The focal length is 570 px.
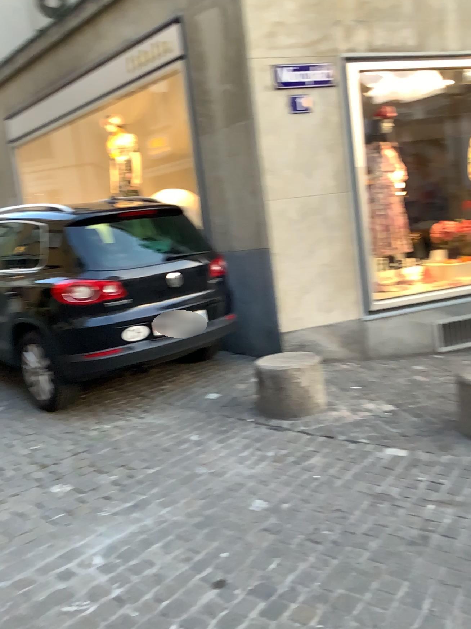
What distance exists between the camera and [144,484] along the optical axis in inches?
128

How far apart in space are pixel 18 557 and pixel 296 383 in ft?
7.03

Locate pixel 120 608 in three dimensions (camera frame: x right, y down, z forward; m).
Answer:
(-0.44, 1.12, 2.22)

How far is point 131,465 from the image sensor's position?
3.52 meters

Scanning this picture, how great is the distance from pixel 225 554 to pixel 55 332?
2491 millimetres

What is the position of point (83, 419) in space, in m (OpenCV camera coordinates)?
(-1.17, 0.80, 4.42)

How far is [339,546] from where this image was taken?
2574mm

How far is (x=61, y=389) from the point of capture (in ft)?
15.3

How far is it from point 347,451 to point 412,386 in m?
1.36

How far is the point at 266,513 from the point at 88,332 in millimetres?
2149

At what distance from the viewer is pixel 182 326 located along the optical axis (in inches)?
185

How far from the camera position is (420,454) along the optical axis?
11.3 feet

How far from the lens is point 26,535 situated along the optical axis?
9.15ft

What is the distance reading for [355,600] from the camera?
7.24ft

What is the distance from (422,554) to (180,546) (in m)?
1.07

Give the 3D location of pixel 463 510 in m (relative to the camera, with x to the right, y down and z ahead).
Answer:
(1.11, 0.96, 2.81)

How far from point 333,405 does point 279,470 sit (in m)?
1.14

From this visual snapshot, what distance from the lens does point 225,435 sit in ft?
12.9
